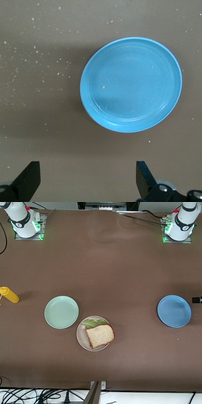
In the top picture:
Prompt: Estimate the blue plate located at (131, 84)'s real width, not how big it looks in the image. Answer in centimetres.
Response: 19.5 cm

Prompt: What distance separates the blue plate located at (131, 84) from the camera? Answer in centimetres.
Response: 33.4 cm

